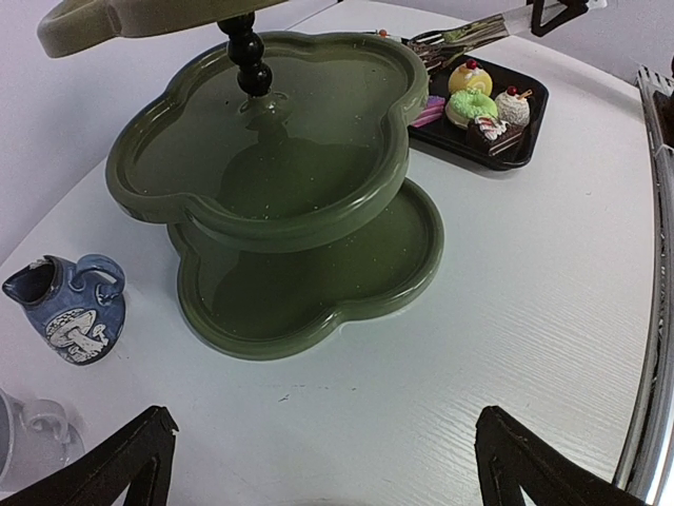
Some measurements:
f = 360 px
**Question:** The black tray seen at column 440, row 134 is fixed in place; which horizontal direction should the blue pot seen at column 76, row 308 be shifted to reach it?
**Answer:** Right.

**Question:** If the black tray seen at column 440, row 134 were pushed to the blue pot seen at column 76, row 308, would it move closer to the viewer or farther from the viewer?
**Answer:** Closer.

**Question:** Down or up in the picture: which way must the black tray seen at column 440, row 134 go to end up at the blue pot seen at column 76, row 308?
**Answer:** Down.

